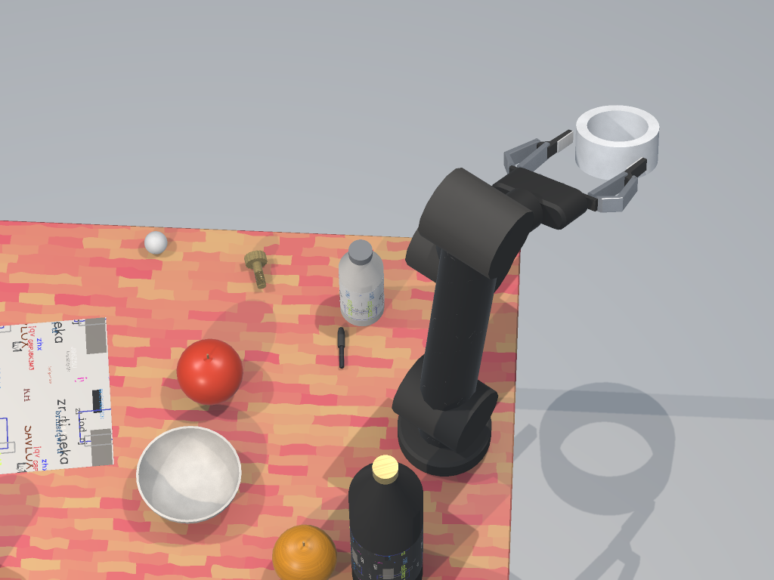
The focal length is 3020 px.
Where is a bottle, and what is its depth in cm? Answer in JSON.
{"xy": [386, 522], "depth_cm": 350.3}
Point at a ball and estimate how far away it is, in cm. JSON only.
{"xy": [156, 242], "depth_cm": 392.2}
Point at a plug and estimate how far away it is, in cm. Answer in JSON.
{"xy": [341, 346], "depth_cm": 387.3}
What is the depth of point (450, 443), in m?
3.703
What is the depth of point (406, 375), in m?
3.706
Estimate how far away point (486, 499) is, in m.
3.779
